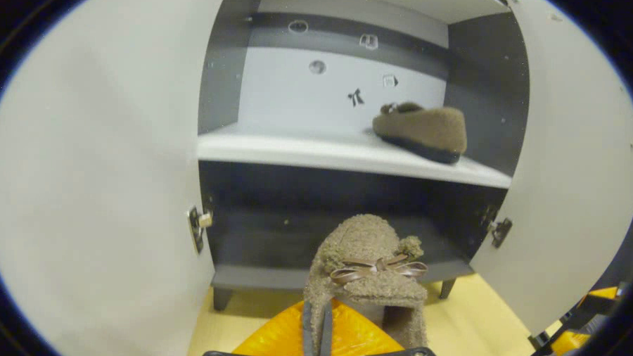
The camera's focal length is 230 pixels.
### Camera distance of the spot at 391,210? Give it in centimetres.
49.5 centimetres.

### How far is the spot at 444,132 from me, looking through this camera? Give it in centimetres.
24.5 centimetres from the camera.

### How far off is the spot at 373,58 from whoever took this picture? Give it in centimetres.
It's 36.6 centimetres away.

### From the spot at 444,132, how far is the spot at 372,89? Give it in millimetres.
The distance is about 196 millimetres.

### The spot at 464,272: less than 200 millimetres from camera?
no

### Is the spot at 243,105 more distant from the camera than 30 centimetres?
yes

